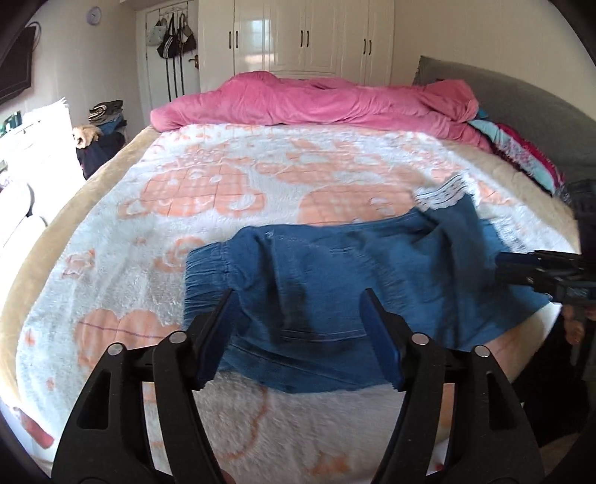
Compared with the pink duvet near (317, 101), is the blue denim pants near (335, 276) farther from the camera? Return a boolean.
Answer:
false
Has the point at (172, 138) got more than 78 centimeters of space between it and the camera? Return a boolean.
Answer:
false
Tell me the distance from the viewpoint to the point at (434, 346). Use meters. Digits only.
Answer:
0.064
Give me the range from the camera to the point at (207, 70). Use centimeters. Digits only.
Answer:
183.4
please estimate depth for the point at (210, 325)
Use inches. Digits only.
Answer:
3.1
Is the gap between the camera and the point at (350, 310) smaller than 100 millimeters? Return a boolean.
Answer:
false
